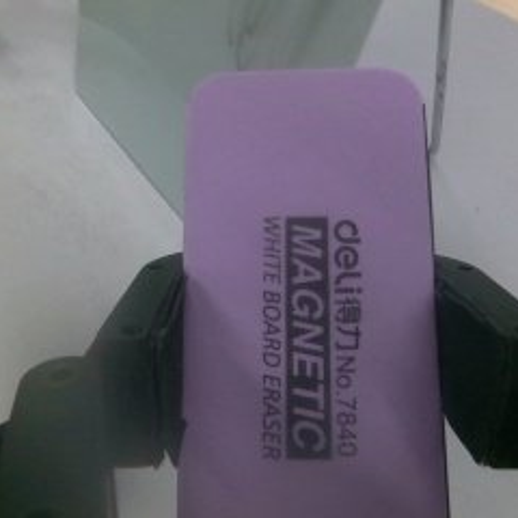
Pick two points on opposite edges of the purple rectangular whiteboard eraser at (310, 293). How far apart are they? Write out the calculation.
Actual size ≈ 4.6 cm
Endpoints: (186, 293), (432, 293)
Apparent size = 432 - 186 = 246 px
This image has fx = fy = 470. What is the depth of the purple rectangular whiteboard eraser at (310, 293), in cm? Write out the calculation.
Depth = focal length × actual size / apparent size = 470 × 4.6 / 246 = 8.8 cm
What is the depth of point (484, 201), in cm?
25.8
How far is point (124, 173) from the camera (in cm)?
27.7
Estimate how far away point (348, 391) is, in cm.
8.5
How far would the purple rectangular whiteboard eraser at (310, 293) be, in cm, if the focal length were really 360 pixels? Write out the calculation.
Depth = focal length × actual size / apparent size = 360 × 4.6 / 246 = 6.7 cm
